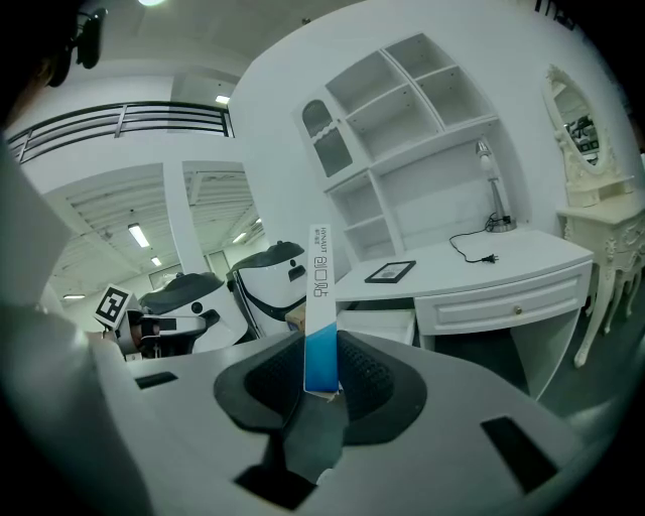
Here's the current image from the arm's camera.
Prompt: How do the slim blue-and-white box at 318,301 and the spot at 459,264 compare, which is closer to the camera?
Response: The slim blue-and-white box at 318,301

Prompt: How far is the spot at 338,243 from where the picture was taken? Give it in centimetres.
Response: ~121.2 centimetres

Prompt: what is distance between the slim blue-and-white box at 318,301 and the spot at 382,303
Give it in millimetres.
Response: ~703 millimetres

